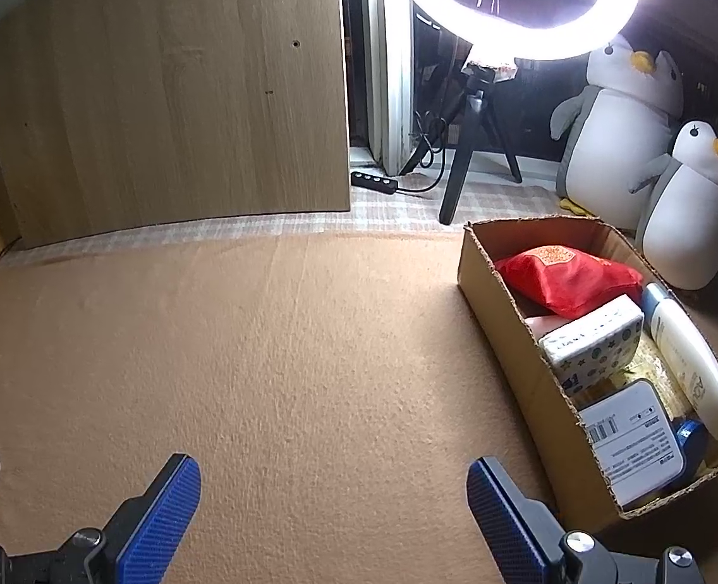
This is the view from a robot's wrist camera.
Now determine: pixel (493, 520) or pixel (585, 374), which is farther from the camera?
pixel (585, 374)
Using depth, how far is pixel (256, 454) from pixel (585, 374) (centimetres)?
22.6 cm
how far pixel (123, 100) from pixel (594, 522)
Use centimetres.
60.9 cm
Estimate how far pixel (493, 520) lies from pixel (407, 222) in the physical scene. Use centimetres.
39.1 cm
Find the distance between pixel (256, 454) and the camera. Use centimetres.
24.2 cm
Do you think pixel (594, 522) or pixel (407, 222) is closer to the camera?
pixel (594, 522)
